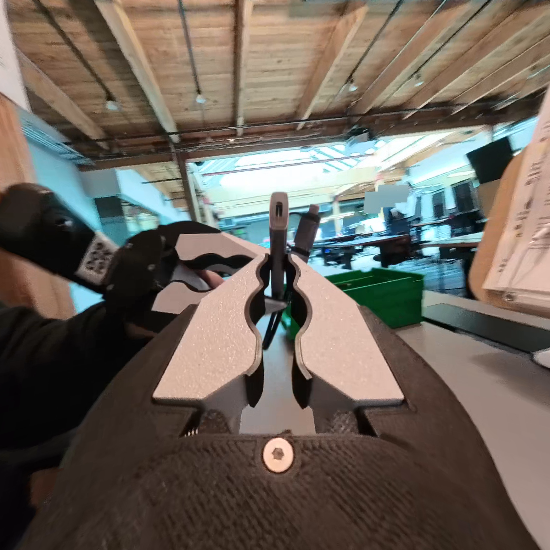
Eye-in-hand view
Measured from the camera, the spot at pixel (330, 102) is 498.2 centimeters away.
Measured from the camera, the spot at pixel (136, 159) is 493.8 centimeters away.
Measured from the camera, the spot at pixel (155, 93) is 350.4 centimeters away.
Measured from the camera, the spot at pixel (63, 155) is 422.5 centimeters away.
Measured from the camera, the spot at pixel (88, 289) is 21.1 centimeters away.
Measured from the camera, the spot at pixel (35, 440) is 30.5 centimeters away.
